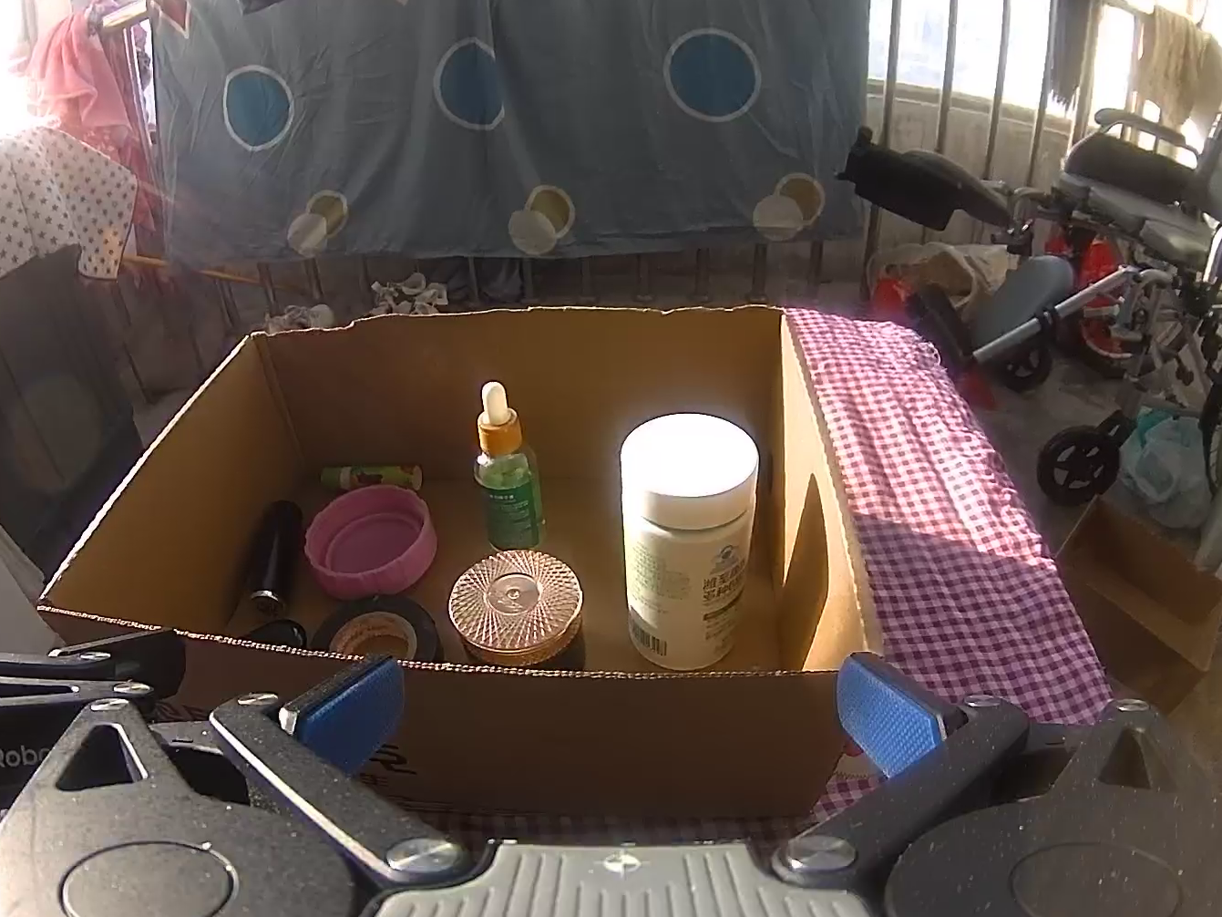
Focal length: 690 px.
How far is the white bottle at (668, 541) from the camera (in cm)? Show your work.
Real size ≈ 4.6 cm
Endpoints: (623, 541), (750, 541)
Size in the image = 750 - 623 = 127 px
Distance from the camera = focal length · real size / size in the image = 690 · 4.6 / 127 = 25.0 cm
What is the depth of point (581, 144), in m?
1.300
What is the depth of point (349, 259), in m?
1.482
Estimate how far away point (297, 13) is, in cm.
105.9
